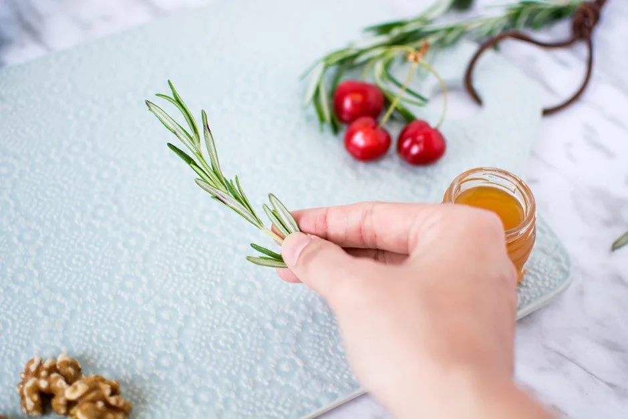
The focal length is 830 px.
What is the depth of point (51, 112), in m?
0.422
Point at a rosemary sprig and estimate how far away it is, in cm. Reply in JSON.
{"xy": [220, 182], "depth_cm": 33.7}
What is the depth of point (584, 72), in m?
0.459
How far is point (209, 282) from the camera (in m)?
0.376
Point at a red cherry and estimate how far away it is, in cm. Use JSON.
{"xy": [357, 101], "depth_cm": 41.5}
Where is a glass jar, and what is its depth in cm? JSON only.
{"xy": [515, 191], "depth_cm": 35.8}
